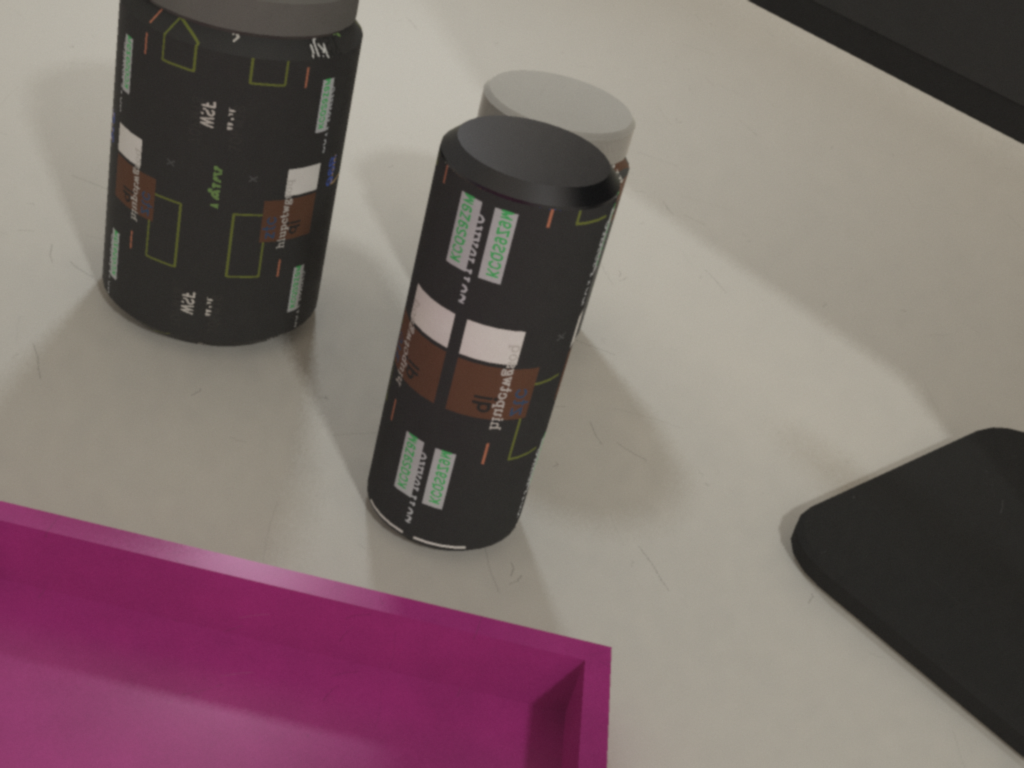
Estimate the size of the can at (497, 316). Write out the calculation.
True size ~ 13.9 cm
Edge pixels: (447, 550), (539, 121)
Size in pixels = sqrt((539 - 447)**2 + (550 - 121)**2) = 439 px
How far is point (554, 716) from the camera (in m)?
0.367
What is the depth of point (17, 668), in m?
0.338
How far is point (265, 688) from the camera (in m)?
0.351
